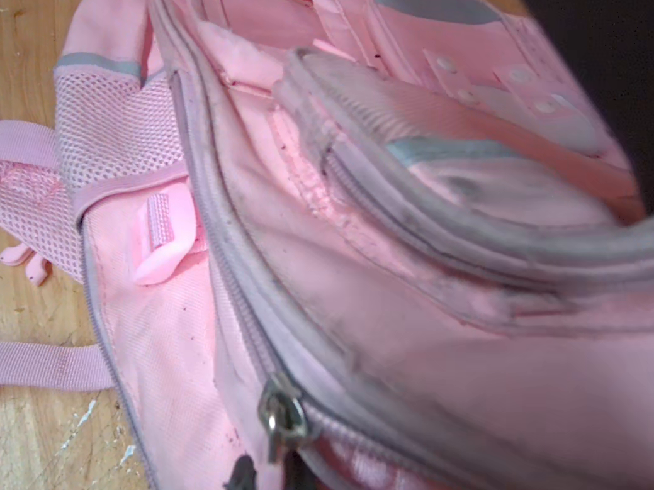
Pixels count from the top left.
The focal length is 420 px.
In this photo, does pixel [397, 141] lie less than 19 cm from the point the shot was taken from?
Yes.
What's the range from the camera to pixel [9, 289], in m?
0.225 m.
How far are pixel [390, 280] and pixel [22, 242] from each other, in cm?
23.9 cm.
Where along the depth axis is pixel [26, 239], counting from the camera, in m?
0.227 m.
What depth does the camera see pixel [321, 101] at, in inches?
4.6 in.
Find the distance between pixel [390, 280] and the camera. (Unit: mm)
100 mm.
